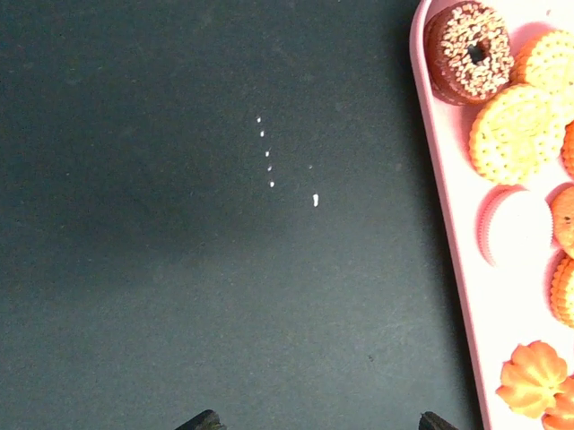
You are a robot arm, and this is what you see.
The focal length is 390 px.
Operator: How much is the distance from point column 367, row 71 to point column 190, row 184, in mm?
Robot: 91 mm
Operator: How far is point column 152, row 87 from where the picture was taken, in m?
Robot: I'd say 0.150 m.
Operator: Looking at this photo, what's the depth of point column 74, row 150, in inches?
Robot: It's about 5.7 in away.
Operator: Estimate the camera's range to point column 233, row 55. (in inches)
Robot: About 6.1 in from the camera.
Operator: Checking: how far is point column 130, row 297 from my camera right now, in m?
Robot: 0.155 m.
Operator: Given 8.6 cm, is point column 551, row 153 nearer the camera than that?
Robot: No
